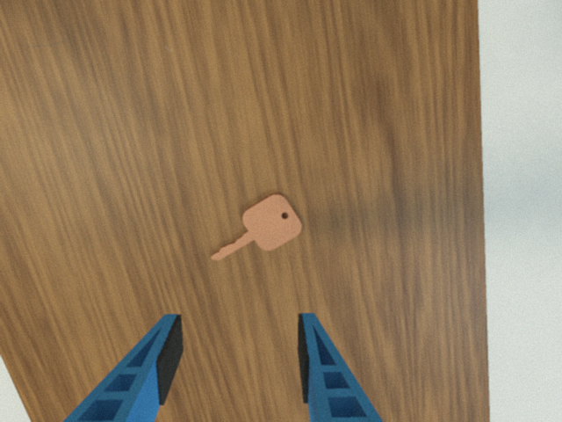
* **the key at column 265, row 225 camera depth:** 218 millimeters
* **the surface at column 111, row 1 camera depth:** 188 millimeters
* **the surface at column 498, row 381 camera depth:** 255 millimeters
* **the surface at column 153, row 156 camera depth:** 209 millimeters
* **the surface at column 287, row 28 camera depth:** 192 millimeters
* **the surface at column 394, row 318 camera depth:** 239 millimeters
